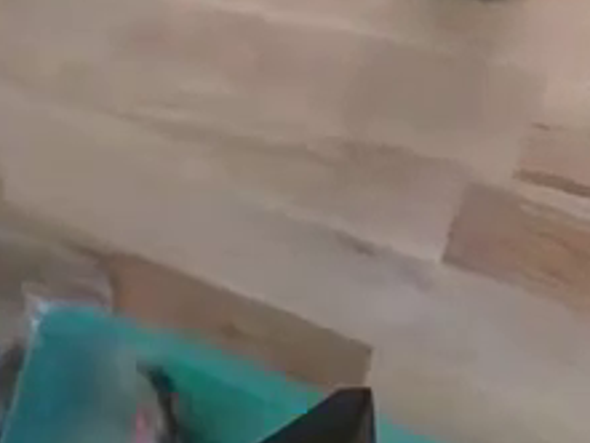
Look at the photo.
Nearer to camera: the surface at <140, 417>, or the surface at <351, 406>?
=> The surface at <351, 406>.
Nearer to camera: the surface at <457, 230>, or the surface at <252, 124>?
=> The surface at <457, 230>.
Nearer to camera: the surface at <193, 350>, or the surface at <519, 284>?
=> The surface at <519, 284>.
The surface at <345, 86> — depth?
=> 42.0 centimetres.
If you stretched a string from the surface at <140, 417> straight to the surface at <351, 406>, how long would it be?
=> 36.7 centimetres.
